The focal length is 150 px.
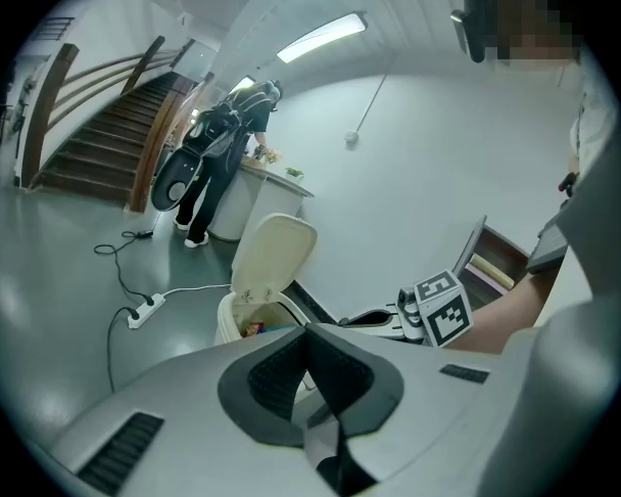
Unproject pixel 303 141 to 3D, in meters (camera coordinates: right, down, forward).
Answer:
(-0.068, -1.170, 1.476)

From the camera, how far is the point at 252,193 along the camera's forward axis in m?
1.40

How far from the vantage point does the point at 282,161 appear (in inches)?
64.65

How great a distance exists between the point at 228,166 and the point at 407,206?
1.25 metres

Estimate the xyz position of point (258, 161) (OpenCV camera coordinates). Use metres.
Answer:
(-0.482, -0.821, 1.280)

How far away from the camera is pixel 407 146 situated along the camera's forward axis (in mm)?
836

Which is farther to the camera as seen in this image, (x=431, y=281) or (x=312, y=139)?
(x=312, y=139)

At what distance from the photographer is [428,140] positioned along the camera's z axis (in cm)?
74.2

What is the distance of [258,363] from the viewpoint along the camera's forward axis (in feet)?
0.21

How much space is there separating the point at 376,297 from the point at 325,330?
36.83 inches

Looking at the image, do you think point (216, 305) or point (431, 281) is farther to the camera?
point (216, 305)

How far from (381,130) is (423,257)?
98.2 centimetres

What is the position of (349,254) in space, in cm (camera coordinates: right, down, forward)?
(27.2, 3.9, 104.7)

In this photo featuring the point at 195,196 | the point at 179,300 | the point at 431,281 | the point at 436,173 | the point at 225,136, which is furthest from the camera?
the point at 195,196

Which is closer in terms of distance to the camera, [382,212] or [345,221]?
[382,212]

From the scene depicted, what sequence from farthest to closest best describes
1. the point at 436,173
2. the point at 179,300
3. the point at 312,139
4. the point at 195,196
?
the point at 312,139 > the point at 195,196 > the point at 436,173 > the point at 179,300

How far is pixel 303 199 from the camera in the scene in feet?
4.50

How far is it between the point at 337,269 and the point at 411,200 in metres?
0.67

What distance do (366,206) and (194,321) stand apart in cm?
121.9

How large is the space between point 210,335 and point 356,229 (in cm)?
105.6

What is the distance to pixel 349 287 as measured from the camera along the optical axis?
3.346ft

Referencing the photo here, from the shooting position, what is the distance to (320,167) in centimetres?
129.4

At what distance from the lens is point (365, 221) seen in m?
1.00
